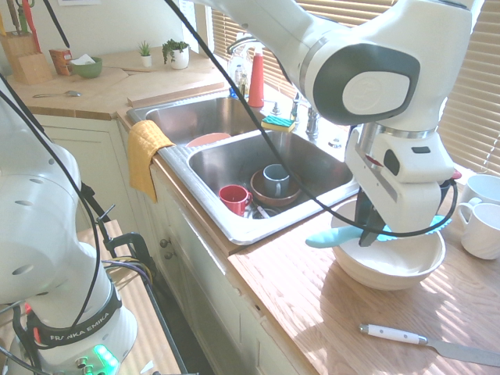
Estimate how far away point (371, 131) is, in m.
0.386
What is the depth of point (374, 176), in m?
0.433
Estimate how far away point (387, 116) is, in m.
0.328
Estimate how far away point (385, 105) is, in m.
0.315
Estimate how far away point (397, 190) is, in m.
0.383
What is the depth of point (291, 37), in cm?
38.3
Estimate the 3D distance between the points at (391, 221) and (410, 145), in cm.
9.9
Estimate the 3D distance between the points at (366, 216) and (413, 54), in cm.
26.9
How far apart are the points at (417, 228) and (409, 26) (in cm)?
22.3
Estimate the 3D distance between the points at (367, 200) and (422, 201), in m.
0.132
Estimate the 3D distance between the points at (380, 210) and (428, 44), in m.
0.220
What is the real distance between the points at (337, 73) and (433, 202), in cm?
18.9
